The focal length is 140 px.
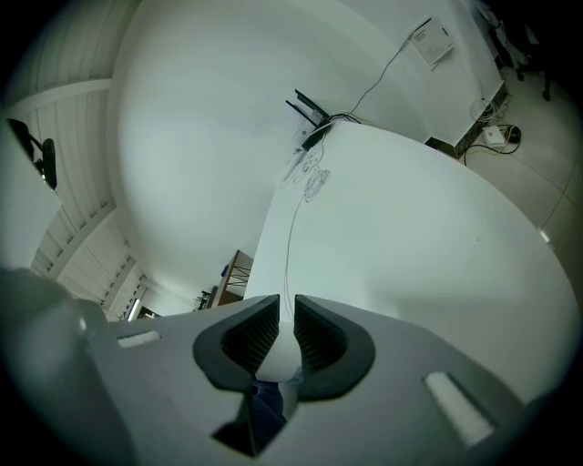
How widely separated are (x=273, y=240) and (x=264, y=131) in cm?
67.6

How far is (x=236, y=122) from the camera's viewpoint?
670 mm

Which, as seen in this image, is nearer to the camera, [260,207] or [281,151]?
[281,151]

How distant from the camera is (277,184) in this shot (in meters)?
0.935

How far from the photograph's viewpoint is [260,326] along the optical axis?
0.260 ft

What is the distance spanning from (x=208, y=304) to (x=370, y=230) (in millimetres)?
2681

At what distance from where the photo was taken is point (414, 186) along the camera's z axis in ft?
0.394

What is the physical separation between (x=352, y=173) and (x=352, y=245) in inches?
5.73

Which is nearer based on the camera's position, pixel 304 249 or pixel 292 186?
pixel 304 249

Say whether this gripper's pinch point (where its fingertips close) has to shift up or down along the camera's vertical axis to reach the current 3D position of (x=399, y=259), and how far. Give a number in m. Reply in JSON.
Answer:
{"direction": "up", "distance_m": 0.024}

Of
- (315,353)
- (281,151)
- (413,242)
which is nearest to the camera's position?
(315,353)

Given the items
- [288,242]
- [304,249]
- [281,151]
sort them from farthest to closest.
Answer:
[281,151] > [288,242] > [304,249]

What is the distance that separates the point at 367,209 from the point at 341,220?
48 mm

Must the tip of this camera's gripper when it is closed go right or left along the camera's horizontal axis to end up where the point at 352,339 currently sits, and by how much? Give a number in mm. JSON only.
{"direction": "right", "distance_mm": 34}

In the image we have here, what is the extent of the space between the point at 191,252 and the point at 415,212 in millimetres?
2002

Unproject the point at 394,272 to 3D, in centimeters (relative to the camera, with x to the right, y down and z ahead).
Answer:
(9.6, 4.1, 10.9)

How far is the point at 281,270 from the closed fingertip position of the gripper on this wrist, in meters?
0.213

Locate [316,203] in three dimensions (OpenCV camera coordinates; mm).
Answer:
(57, -60, 314)

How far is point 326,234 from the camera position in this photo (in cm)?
23.1

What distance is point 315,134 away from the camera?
52.0 cm

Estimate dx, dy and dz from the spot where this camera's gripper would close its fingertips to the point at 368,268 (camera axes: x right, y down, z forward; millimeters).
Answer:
(90, -10, 29)

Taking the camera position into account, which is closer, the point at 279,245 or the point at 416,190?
the point at 416,190

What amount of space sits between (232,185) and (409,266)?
3.508 ft

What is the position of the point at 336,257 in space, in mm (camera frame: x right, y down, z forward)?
(63, 39, 186)

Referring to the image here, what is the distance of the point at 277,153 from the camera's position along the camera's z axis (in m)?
0.803

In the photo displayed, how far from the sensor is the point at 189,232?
4.239 feet

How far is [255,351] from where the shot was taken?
7.2 cm
